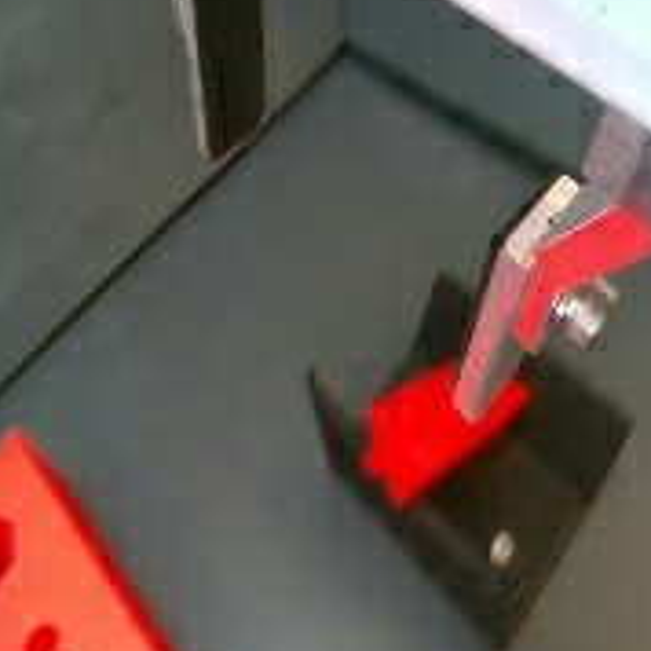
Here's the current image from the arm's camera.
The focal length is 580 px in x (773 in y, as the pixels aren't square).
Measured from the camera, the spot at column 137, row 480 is 14.0 inches away.
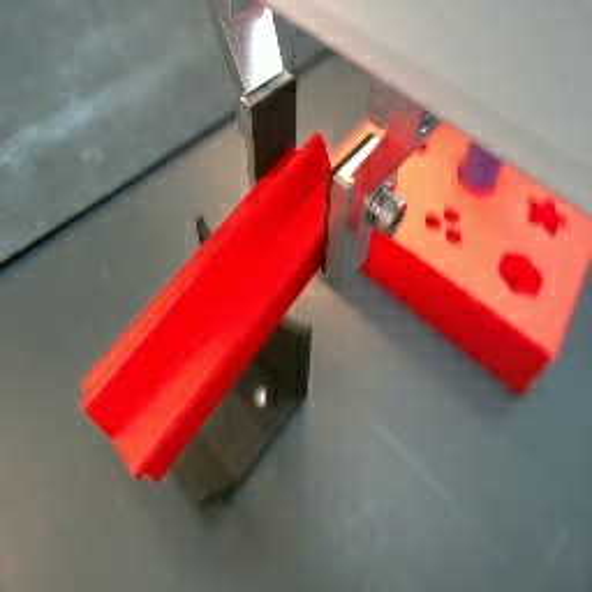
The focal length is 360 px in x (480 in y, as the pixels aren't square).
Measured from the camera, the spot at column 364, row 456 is 10.9 inches away.
